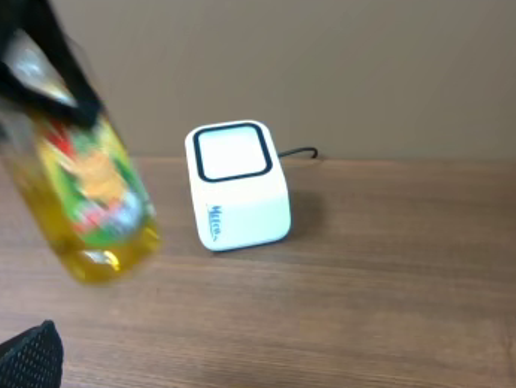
### What's the spacing between the jaw tips and the bottle?
I estimate 17.2 centimetres.

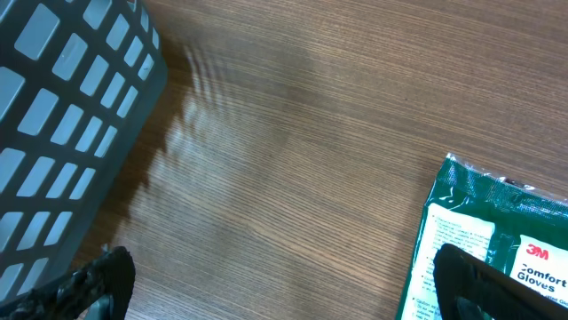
### What's the spacing between the jaw tips and the green packet?
I estimate 22.1 centimetres.

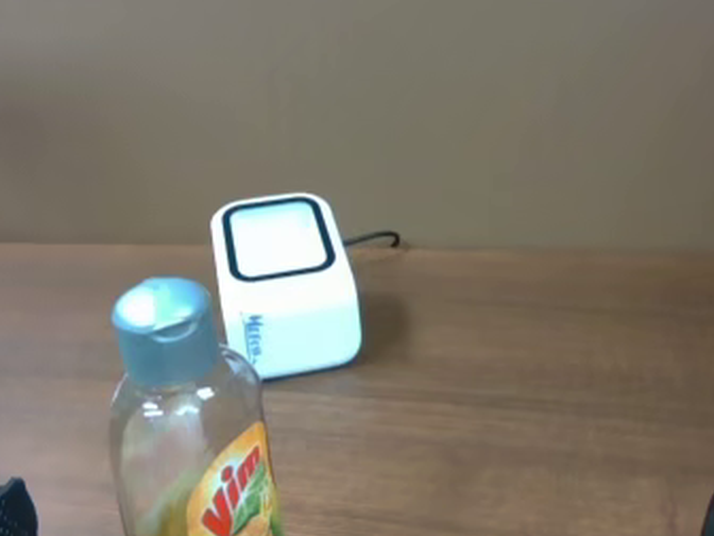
### What's the spacing between the jaw tips and the bottle?
I estimate 14.7 centimetres.

